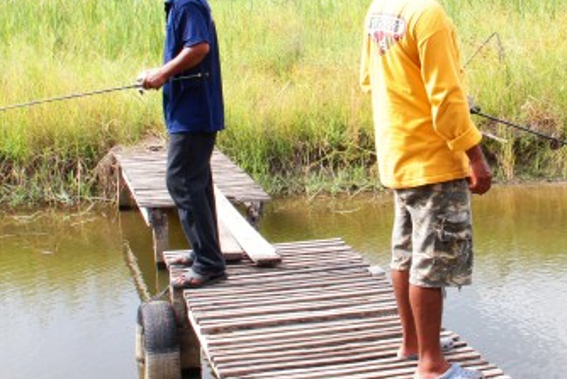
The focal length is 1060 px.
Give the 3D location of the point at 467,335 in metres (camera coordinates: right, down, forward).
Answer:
(0.80, 0.63, 4.59)

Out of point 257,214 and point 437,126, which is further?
point 257,214

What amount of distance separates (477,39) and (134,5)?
3.70 metres

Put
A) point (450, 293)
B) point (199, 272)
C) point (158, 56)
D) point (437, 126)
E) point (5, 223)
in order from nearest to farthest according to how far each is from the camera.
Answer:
point (437, 126) < point (199, 272) < point (450, 293) < point (5, 223) < point (158, 56)

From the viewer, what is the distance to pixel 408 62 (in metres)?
3.12

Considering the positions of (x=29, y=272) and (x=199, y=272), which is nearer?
(x=199, y=272)

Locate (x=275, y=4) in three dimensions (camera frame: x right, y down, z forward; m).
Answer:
(-0.09, -2.11, 12.02)

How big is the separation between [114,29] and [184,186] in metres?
6.91

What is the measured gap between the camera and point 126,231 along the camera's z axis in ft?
22.9

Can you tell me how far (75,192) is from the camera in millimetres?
7813

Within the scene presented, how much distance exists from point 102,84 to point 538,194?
143 inches

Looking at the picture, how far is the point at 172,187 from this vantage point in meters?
4.17

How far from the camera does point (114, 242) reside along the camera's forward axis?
6679mm

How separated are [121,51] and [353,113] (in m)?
3.34

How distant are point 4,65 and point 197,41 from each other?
548 cm

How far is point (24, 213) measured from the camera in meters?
7.54

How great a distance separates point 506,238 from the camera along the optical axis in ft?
20.7

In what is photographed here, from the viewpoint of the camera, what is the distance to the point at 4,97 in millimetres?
8292

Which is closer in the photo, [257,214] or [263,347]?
[263,347]

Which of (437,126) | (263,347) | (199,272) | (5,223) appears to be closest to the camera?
(437,126)

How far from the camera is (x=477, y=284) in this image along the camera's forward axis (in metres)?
5.35

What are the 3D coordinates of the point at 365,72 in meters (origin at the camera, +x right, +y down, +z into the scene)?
(0.28, -0.39, 3.53)

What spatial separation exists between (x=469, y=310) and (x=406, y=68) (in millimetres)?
2101
